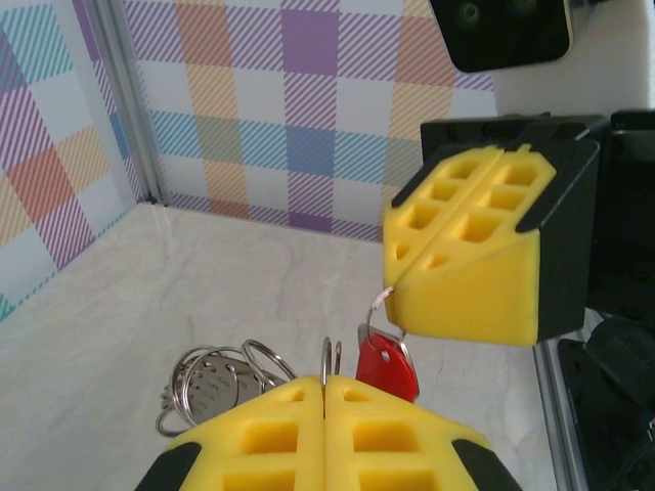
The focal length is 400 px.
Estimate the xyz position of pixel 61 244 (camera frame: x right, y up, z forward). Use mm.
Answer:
(-424, 3, 649)

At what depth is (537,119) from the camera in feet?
0.45

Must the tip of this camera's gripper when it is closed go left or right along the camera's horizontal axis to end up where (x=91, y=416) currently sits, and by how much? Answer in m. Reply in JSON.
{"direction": "left", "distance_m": 0.257}

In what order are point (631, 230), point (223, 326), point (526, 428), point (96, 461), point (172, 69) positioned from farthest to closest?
point (172, 69)
point (223, 326)
point (526, 428)
point (96, 461)
point (631, 230)

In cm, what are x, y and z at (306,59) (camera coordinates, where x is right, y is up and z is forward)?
(-2.3, 28.8, 61.6)

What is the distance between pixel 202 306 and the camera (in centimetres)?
57.5

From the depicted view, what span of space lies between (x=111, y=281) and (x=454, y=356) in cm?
51.0

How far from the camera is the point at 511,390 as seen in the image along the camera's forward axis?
1.548 ft

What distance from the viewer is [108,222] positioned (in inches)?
29.32

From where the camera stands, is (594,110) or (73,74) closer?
(594,110)

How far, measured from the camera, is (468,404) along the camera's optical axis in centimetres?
45.6

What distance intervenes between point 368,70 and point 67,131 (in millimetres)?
479

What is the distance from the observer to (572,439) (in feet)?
1.38

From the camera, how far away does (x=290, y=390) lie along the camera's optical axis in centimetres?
8.2

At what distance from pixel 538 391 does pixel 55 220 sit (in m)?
0.73

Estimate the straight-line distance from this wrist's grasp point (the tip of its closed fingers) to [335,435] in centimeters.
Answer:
2.8

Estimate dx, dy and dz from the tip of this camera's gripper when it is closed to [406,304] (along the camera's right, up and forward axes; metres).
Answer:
(0.022, 0.020, 0.013)

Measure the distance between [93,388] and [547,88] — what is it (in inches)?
20.82

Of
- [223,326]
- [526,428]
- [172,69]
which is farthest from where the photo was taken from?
[172,69]

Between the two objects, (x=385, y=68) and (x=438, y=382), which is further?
(x=385, y=68)

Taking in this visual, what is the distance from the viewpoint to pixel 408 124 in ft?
2.08

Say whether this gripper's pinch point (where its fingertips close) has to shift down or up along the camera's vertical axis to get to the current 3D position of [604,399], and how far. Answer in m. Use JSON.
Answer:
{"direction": "down", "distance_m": 0.121}

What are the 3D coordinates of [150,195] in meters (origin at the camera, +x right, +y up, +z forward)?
(-0.355, 0.106, 0.832)

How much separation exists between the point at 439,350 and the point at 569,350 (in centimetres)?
16.2

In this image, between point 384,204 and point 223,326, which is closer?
point 223,326

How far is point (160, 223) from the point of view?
0.73m

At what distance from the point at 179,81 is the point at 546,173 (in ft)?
2.33
